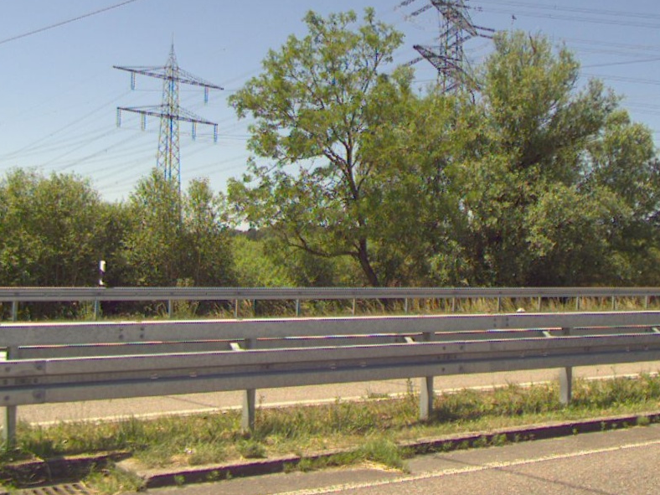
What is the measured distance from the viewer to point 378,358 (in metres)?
7.48

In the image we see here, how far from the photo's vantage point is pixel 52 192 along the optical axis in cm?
2780

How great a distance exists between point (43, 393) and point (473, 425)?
3.65 m

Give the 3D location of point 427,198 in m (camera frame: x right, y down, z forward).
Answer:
(4.28, -2.09, 36.95)

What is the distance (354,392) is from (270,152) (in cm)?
2783

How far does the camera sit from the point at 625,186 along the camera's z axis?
42016 mm

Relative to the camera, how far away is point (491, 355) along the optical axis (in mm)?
8196

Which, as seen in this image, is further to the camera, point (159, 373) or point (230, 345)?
point (230, 345)

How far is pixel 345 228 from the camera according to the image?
34.2 m

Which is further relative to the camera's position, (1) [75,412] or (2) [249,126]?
(2) [249,126]

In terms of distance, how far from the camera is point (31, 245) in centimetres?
2614

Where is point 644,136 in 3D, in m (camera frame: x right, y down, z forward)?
(15.50, -5.27, 42.06)

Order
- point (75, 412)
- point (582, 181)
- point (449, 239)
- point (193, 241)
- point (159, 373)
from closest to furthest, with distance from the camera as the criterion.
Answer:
point (159, 373) → point (75, 412) → point (193, 241) → point (449, 239) → point (582, 181)

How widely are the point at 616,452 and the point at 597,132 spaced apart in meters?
40.8

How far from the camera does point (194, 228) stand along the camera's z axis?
30.7 meters

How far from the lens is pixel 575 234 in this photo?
42.5m

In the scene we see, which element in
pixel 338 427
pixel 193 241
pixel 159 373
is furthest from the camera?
pixel 193 241

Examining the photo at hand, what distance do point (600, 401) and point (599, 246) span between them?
35477 mm

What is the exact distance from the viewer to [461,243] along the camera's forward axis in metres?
40.9

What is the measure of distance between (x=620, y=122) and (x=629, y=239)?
571cm

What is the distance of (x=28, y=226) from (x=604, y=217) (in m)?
25.7

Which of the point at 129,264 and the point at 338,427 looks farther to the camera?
the point at 129,264

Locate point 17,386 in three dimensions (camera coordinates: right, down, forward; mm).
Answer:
(-2199, 940, 5649)
